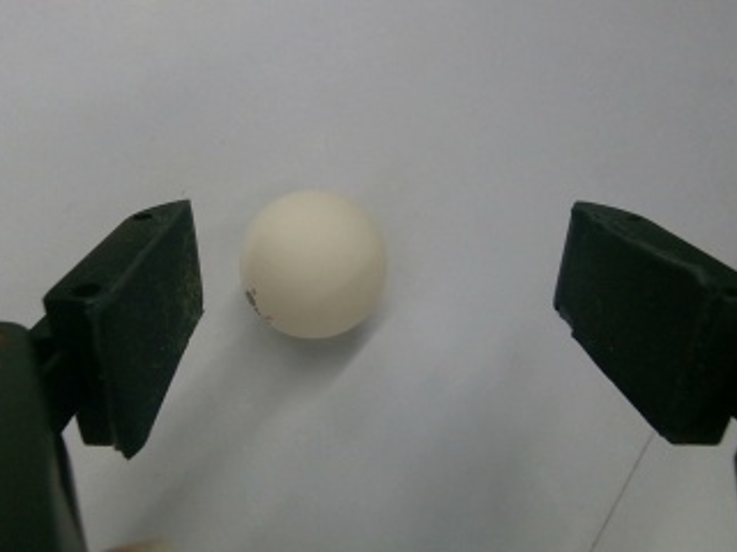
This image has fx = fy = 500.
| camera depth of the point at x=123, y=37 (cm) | 18.1 |
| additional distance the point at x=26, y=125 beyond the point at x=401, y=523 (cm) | 2.4 |
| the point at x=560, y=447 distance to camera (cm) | 15.3 |
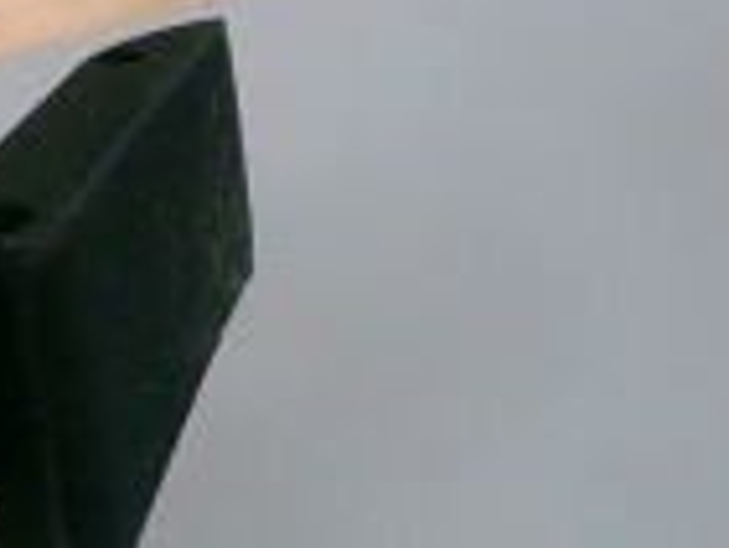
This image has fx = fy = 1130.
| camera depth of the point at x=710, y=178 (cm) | 39.0 |
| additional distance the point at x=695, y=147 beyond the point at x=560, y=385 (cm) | 6.6 |
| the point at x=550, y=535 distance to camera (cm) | 30.4 |
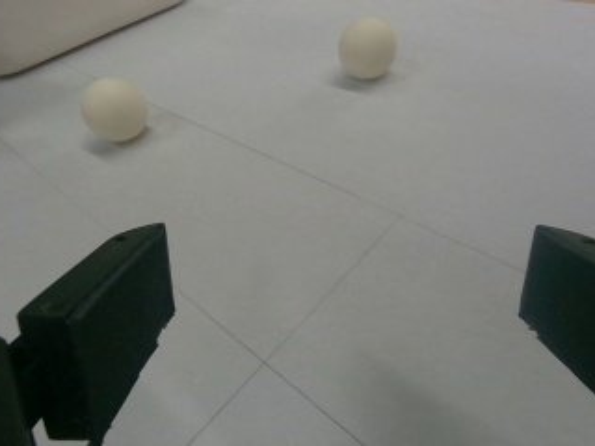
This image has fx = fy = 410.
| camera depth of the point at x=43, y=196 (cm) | 24.4 |
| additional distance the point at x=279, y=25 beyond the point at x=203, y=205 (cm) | 16.9 |
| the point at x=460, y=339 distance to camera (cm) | 14.6 |
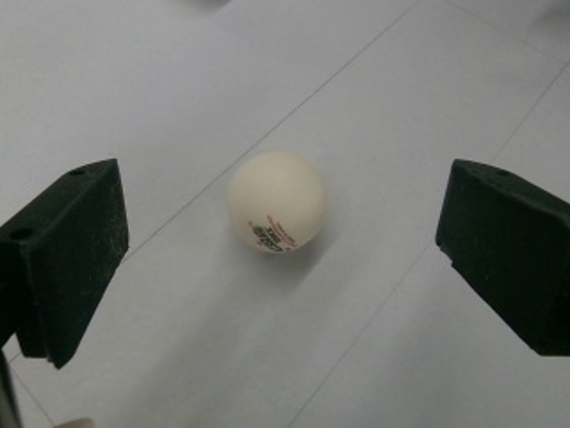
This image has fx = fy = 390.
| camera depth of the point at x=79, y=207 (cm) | 7.5 |
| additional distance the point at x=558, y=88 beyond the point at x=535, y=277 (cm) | 15.0 |
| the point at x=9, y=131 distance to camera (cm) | 18.5 |
